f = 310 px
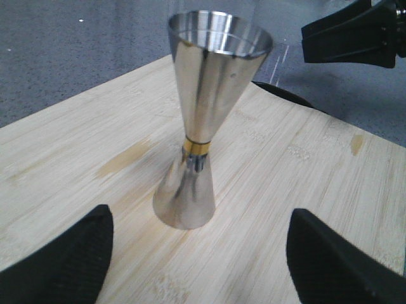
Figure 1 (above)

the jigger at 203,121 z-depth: 14.9cm
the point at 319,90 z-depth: 41.4cm
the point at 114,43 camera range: 41.6cm
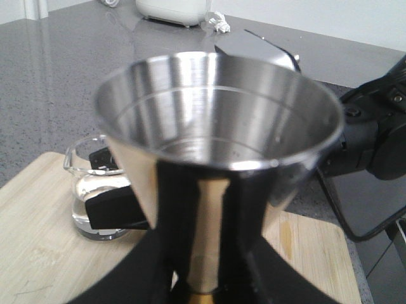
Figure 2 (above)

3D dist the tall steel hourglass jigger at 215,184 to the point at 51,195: 23.2cm
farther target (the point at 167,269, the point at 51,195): the point at 51,195
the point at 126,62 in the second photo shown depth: 58.3cm
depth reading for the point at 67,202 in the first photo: 19.1cm
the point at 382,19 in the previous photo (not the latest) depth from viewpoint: 24.5cm
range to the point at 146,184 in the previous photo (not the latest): 21.3cm
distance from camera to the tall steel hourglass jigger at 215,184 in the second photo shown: 5.6cm
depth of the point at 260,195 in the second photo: 6.0cm
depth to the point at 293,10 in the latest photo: 116.6cm
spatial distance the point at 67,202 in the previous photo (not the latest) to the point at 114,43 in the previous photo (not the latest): 28.1cm
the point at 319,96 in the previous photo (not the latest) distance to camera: 39.9cm
